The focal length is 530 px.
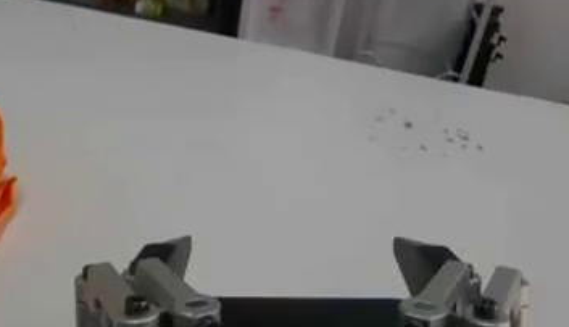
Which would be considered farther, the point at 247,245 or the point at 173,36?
the point at 173,36

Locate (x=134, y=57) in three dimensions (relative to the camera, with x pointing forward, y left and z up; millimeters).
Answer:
(559, 162, 115)

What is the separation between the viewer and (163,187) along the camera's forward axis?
37.5 cm

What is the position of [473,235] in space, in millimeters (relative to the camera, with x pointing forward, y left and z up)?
(392, -137, -52)

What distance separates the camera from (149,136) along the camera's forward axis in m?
0.428

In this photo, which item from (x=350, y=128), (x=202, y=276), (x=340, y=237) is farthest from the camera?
(x=350, y=128)

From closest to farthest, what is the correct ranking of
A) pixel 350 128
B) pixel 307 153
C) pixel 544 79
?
pixel 307 153, pixel 350 128, pixel 544 79

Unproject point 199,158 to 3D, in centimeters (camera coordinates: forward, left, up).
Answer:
(41.3, 6.7, 0.4)

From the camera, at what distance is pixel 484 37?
1774 mm

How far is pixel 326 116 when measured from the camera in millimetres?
515

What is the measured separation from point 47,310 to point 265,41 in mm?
1413

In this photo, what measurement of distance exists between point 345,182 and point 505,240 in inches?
4.85

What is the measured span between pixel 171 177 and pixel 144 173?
21 mm

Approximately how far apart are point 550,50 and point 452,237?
1.777 meters

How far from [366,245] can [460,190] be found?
0.407ft

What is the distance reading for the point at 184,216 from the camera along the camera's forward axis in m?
0.354

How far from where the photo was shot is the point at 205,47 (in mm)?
616

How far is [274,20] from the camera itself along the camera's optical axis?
5.164ft

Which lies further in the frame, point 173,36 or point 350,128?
point 173,36

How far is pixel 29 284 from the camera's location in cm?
28.4

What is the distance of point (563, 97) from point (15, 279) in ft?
6.837

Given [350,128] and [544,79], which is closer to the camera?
[350,128]

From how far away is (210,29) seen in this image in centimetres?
169.7
